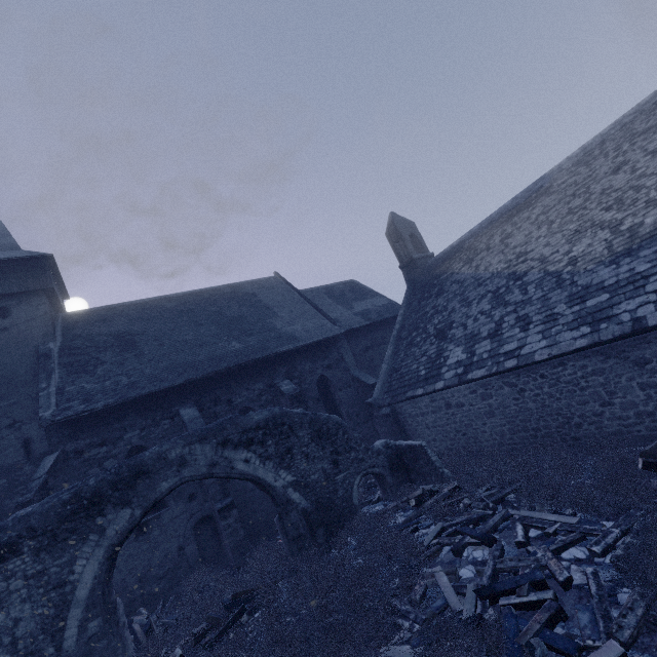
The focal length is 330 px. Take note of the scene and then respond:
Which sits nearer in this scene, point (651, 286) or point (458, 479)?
point (651, 286)

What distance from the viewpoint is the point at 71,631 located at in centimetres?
742

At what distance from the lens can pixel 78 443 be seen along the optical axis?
11805mm

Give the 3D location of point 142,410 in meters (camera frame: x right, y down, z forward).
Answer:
(-7.41, 3.25, 13.06)

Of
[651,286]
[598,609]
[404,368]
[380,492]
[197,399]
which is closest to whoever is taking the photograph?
[598,609]

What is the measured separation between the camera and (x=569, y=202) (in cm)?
1171

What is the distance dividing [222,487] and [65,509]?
508 centimetres

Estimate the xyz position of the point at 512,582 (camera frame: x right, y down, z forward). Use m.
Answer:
(3.10, 4.27, 5.52)

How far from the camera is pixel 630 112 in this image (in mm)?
11375

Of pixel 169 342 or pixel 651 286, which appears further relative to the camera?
pixel 169 342

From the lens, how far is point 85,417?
12180mm

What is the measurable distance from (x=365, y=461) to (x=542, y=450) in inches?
213

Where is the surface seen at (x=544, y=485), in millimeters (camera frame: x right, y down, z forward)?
(4993, 3617, 7590)

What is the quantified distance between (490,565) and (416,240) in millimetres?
17496

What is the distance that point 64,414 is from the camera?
1153cm

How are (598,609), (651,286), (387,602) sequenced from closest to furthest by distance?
(598,609) → (387,602) → (651,286)

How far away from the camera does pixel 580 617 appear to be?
14.8 feet

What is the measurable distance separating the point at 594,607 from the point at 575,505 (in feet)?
8.51

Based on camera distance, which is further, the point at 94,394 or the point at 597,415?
the point at 94,394

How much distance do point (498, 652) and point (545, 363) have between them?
722cm

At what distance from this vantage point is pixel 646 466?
6.50 m

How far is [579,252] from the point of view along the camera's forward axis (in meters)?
10.1

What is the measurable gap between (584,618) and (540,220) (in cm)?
1235
